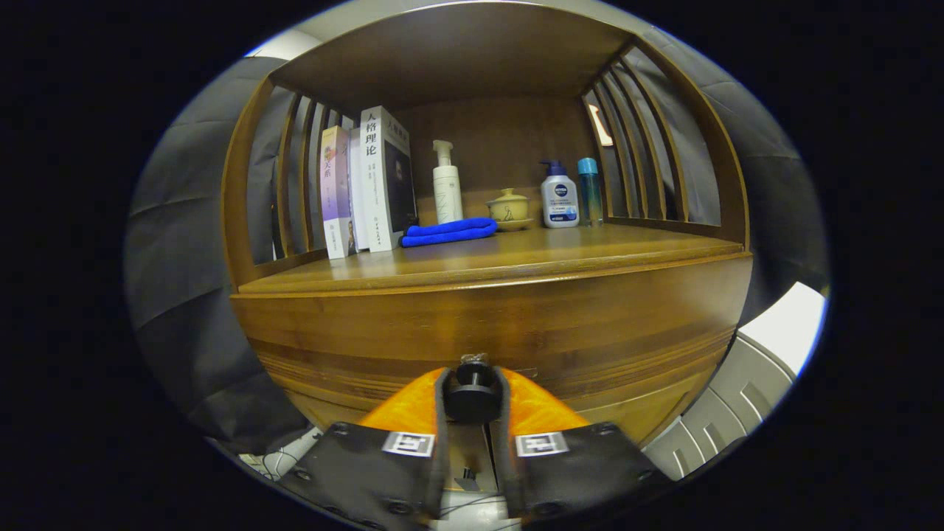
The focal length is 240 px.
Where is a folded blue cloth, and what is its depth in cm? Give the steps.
Pixel: (448, 231)
Endpoints: (402, 238), (497, 225)
Apparent size = √((497 - 402)² + (238 - 225)²) = 96 px
Real size ≈ 13.5 cm
Depth = focal length × real size / apparent size = 240 × 13.5 / 96 = 33.8 cm
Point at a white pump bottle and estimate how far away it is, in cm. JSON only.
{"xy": [448, 184], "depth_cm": 36.4}
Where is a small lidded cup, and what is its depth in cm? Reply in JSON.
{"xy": [507, 207], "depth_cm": 38.0}
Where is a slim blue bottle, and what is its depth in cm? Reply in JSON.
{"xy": [588, 189], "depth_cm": 37.2}
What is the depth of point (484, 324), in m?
0.15
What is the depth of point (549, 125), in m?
0.42
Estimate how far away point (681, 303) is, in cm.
13.4
